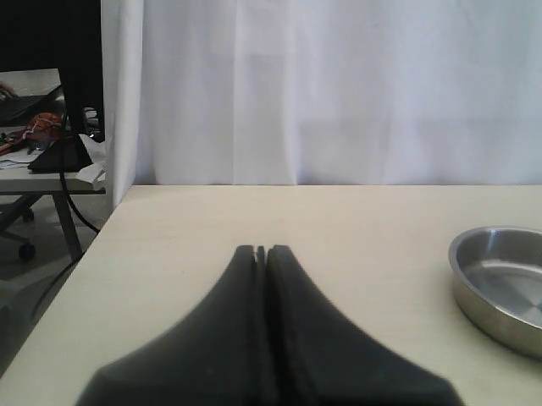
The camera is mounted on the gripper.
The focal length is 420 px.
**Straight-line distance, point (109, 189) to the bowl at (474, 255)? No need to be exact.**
54 cm

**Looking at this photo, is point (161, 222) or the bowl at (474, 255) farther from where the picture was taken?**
Point (161, 222)

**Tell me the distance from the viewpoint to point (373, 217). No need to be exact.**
60 cm

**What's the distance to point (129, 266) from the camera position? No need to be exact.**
50 cm

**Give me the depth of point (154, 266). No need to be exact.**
50 cm

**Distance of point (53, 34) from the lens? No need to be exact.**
77 cm

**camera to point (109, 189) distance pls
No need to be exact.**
69 cm

